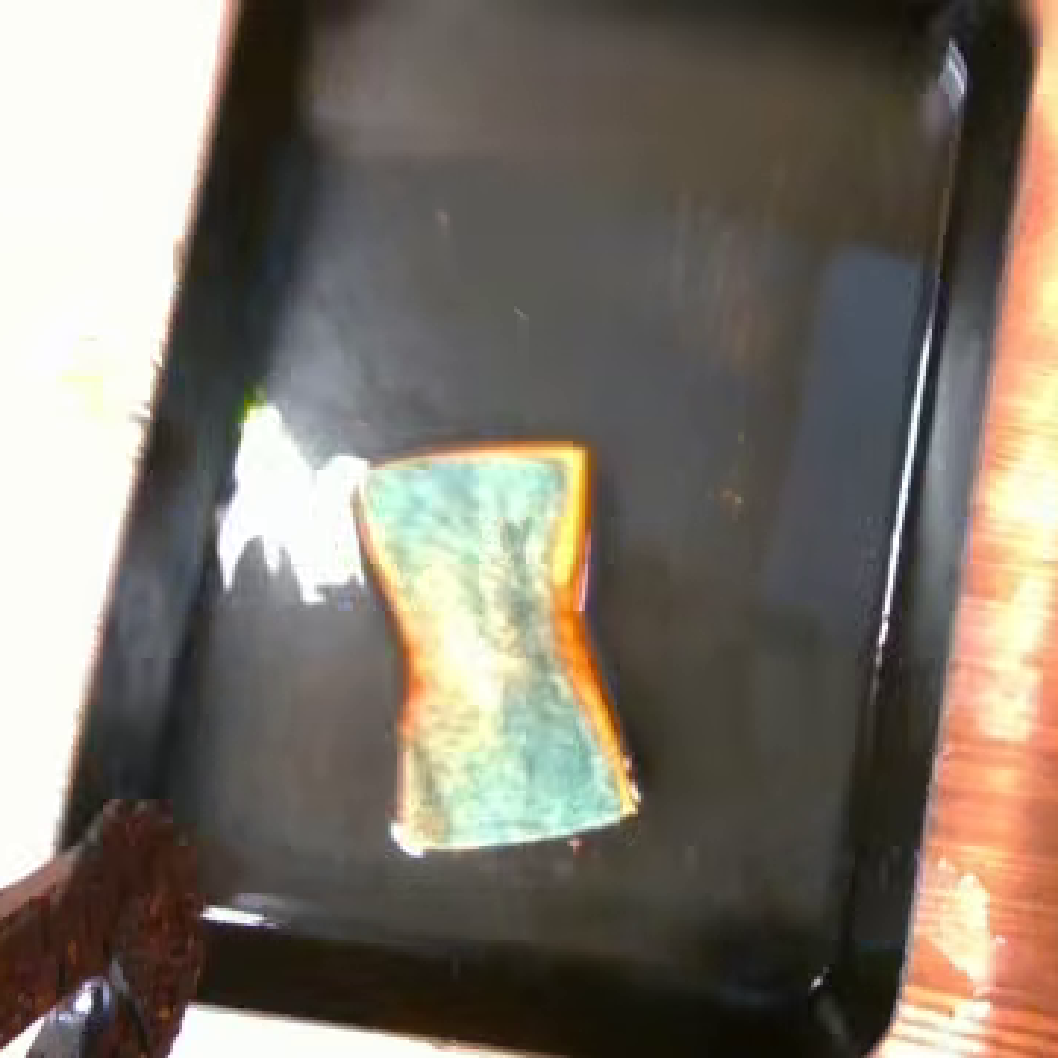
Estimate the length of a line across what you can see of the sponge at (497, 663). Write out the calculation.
Real size ~ 10.2 cm
Edge pixels: (475, 448), (516, 846)
Size in pixels = sqrt((516 - 475)**2 + (846 - 448)**2) = 400 px
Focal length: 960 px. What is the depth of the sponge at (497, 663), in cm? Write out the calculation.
Distance = focal length * real size / size in pixels = 960 * 10.2 / 400 = 24.5 cm
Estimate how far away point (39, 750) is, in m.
0.242
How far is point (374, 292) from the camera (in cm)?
25.3
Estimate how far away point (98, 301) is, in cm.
25.2
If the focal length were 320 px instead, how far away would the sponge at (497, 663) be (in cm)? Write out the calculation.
Distance = focal length * real size / size in pixels = 320 * 10.2 / 400 = 8.2 cm
